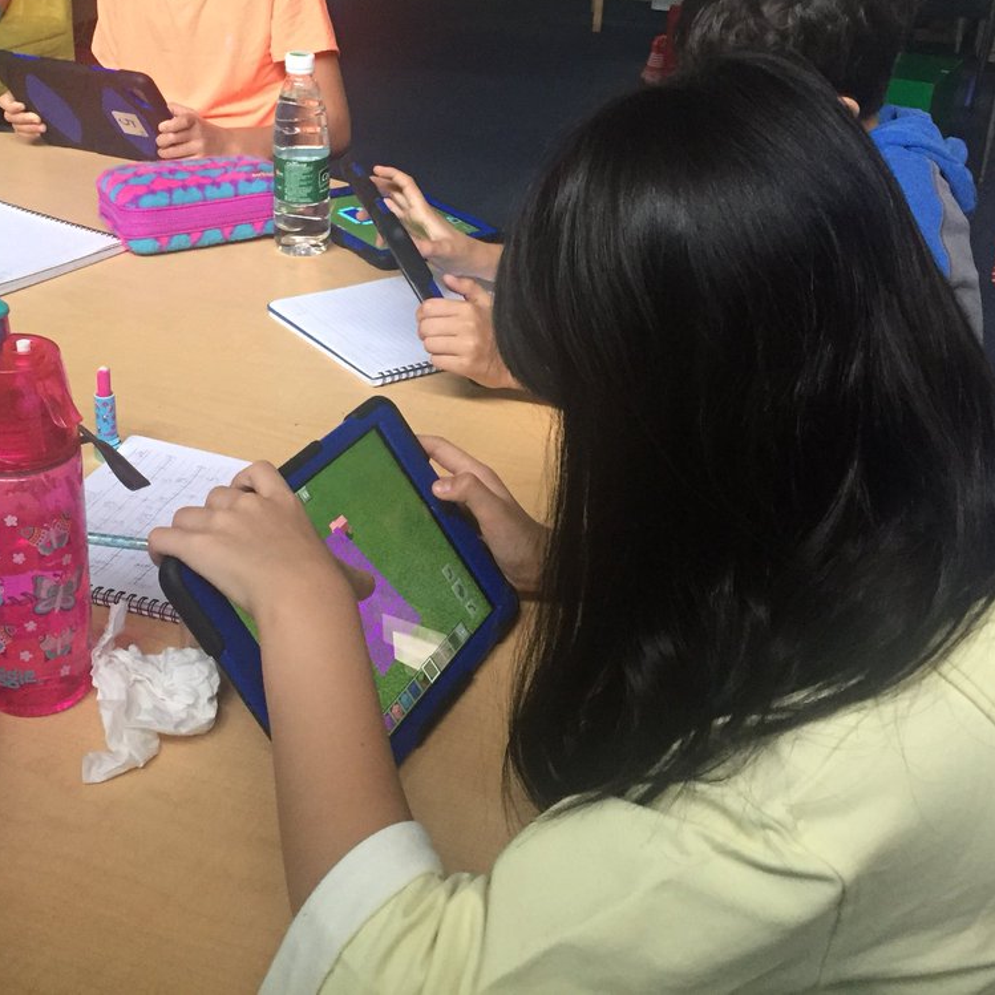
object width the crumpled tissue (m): 0.09
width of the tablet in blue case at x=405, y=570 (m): 0.21
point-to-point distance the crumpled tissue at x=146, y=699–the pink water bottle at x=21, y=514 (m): 0.15
